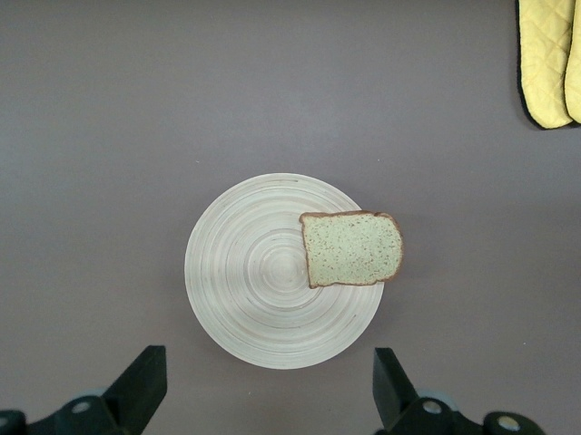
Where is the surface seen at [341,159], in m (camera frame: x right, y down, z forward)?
(0.074, -0.096, 0.540)

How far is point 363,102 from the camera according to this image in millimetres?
530

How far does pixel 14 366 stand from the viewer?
0.574 metres

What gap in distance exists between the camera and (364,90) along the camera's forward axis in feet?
1.732

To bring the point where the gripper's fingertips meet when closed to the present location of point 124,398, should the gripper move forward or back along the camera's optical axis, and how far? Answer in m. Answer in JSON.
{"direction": "back", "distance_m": 0.050}

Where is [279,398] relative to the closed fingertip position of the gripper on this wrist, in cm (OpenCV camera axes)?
(-1.3, 23.0, 41.4)

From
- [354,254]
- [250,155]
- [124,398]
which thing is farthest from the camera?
[250,155]

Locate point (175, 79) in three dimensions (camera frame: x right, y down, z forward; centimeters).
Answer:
(-17.8, -21.5, 52.8)

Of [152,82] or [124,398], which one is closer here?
[124,398]

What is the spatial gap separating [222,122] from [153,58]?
0.140m

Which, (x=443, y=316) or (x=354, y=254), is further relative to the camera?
(x=443, y=316)

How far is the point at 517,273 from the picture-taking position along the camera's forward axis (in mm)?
552

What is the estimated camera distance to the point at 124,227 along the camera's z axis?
0.551 meters

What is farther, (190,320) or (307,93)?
(190,320)

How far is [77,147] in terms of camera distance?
539 mm

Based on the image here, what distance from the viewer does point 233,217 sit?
0.528m

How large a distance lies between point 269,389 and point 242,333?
0.383ft

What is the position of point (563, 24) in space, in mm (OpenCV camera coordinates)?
(392, -287, 509)

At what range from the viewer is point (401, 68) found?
1.719 ft

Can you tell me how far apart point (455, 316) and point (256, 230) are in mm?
346

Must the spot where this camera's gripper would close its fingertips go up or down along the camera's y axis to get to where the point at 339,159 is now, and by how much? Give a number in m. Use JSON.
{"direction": "up", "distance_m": 0.158}

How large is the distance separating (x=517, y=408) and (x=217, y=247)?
1.821 ft

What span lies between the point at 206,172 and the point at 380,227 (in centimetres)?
27.4

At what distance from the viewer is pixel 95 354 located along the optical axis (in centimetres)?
57.1

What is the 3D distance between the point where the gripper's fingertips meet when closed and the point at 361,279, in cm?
36.4

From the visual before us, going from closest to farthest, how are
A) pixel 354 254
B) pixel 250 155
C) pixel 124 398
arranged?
pixel 124 398 → pixel 354 254 → pixel 250 155

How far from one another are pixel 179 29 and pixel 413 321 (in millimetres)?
578
